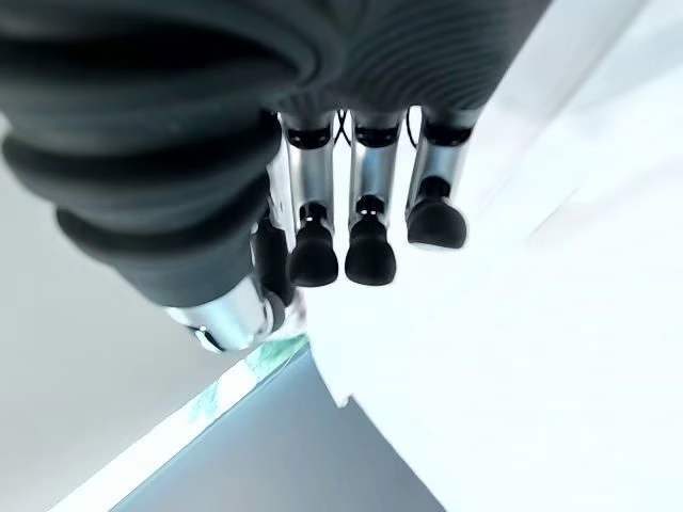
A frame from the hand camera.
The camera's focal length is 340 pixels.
Could you work out the distance between the spot at (429, 166) and the spot at (422, 74) in millimeters?
Answer: about 47 millimeters
Which is further off, the spot at (186, 283) or the spot at (605, 131)?
Answer: the spot at (605, 131)
Find the distance between the spot at (644, 157) and the camera. (Unit: millimeters)
Answer: about 192 millimeters
